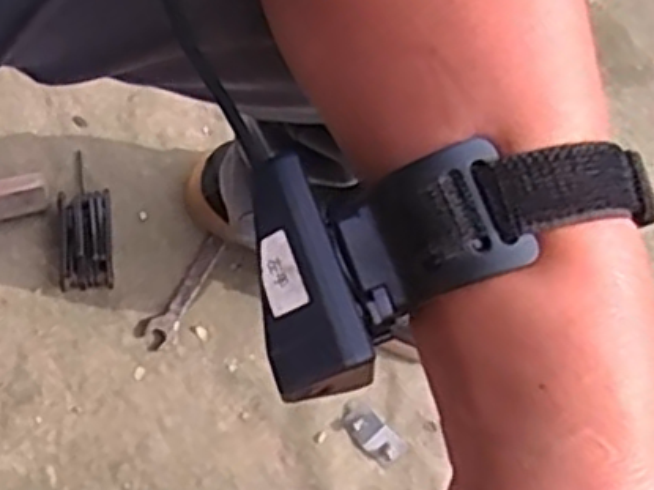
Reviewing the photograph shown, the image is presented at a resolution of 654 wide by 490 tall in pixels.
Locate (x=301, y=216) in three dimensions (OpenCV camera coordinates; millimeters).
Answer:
(-9, -9, 273)

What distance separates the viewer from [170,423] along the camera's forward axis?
74.2cm

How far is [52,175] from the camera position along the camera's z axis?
0.765 meters

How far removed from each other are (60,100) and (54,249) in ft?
0.461

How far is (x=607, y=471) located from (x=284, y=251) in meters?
0.100

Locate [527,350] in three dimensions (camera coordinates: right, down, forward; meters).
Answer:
(0.048, 0.025, 0.240)

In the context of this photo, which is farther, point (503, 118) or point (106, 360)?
point (106, 360)

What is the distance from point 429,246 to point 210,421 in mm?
540

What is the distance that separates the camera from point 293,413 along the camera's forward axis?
0.758m

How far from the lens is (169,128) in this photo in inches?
31.64

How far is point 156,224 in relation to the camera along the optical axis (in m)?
0.778

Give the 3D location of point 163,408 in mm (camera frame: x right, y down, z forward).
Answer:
(-136, 133, 743)

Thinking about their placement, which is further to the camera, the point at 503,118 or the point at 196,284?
the point at 196,284

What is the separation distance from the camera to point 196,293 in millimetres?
771

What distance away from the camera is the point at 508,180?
0.244m

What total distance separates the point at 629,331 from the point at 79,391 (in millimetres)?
571

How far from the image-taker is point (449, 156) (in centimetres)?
24.8

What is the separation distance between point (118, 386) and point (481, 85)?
0.559 metres

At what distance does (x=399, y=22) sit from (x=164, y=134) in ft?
1.890

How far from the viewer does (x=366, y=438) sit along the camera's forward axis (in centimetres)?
76.2
